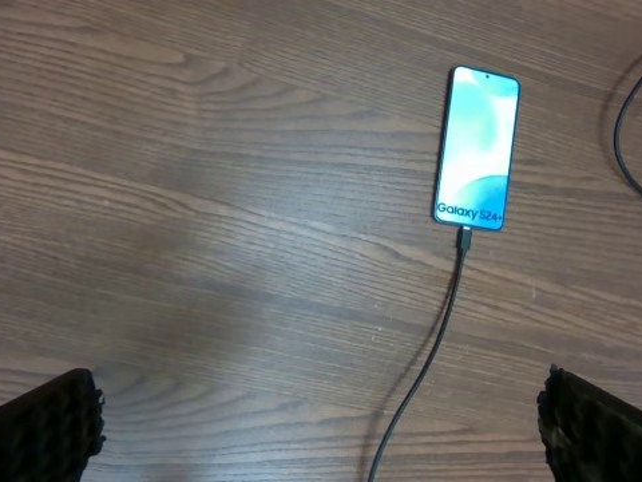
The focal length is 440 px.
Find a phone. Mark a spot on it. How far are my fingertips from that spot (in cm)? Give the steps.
Where the fingertips would meet: pixel (304, 395), depth ≈ 9.5 cm
Phone: pixel (472, 186), depth ≈ 42.8 cm
Forward = object depth - fingertip depth = 42.8 - 9.5 = 33.3 cm
Right of the fingertips ≈ 16.3 cm
Down from the fingertips ≈ -8.8 cm
Distance = sqrt(forward^2 + right^2 + down^2) = sqrt(33.3^2 + 16.3^2 + (-8.8)^2) = 38.1 cm
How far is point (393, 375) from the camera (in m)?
0.419
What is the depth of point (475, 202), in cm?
42.9
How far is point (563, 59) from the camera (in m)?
0.462
